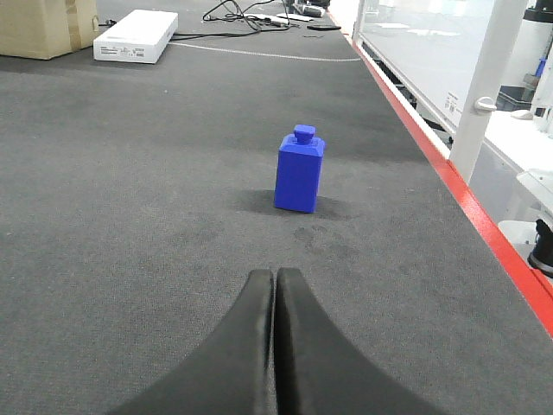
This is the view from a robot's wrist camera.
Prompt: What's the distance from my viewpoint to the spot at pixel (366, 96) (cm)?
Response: 95.1cm

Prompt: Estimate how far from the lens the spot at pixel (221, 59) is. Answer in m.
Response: 1.170m

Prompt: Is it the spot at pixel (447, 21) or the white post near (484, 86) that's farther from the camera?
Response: the spot at pixel (447, 21)

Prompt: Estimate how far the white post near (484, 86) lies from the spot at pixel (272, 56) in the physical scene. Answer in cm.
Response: 77.6cm

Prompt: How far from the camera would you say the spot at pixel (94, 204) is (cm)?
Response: 45.7cm

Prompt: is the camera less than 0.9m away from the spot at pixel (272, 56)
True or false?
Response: false

